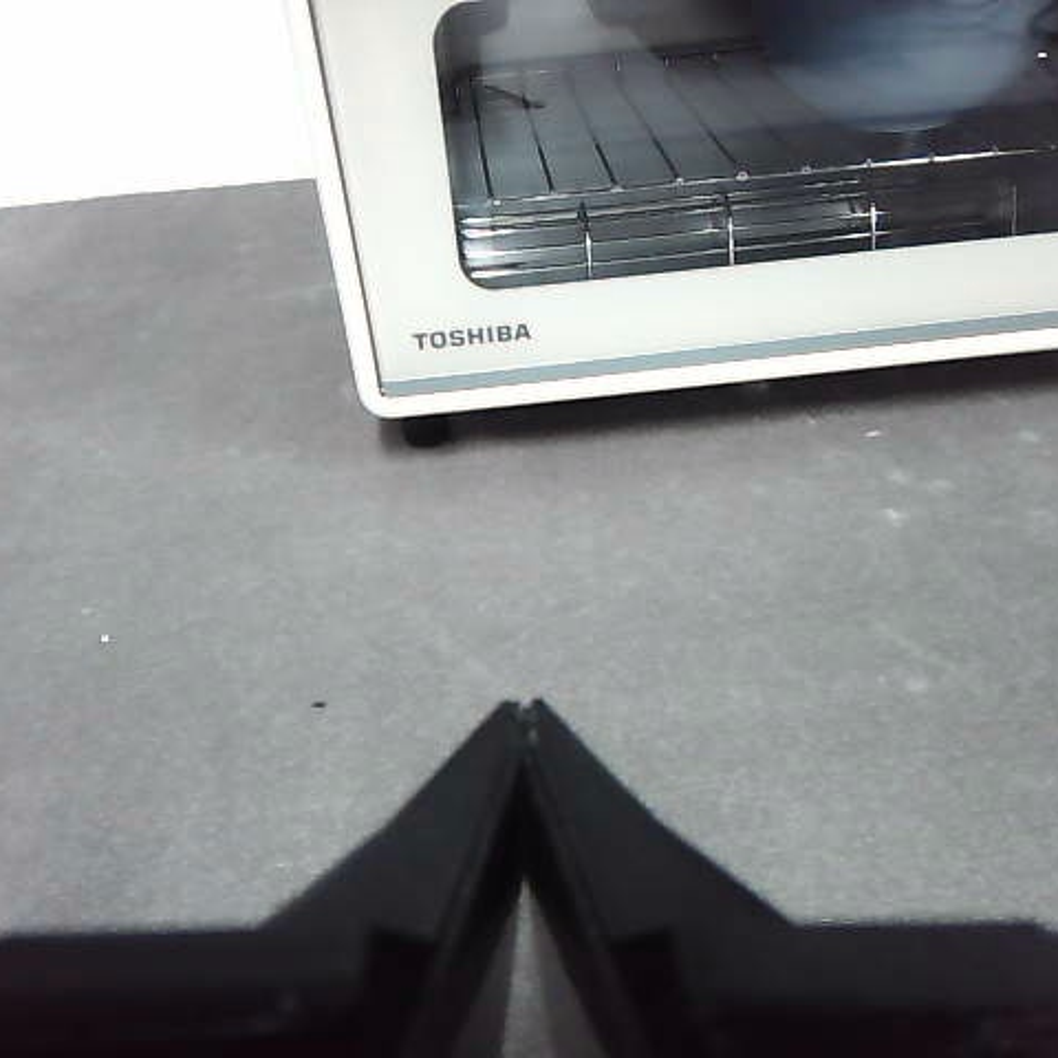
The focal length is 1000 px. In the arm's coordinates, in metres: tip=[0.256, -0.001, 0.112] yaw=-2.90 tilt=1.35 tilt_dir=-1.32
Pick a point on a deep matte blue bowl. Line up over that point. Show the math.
Deep matte blue bowl: at (891, 56)
Where the gripper would land: below the picture
Offset right in the picture ≈ 0.119 m
Offset up in the picture ≈ 0.243 m
Picture right, in the arm's axes = (cos(yaw), sin(yaw)) = (cos(-2.90), sin(-2.90)) = (-0.971, -0.239)
Picture up, in the arm's axes = (-sin(yaw), cos(yaw)) = (0.239, -0.971)
Move = offset right · picture right + offset up · picture up = 0.119 · (-0.971, -0.239) + 0.243 · (0.239, -0.971) = (-0.057, -0.264) m
Target = tip + move = (0.256, -0.001) + (-0.057, -0.264) = (0.199, -0.265) m
Distance to move = √((-0.057)² + (-0.264)²) = 0.270 m
Already lined up (within 0.02 m)? 0.270 ≥ 0.02, so no
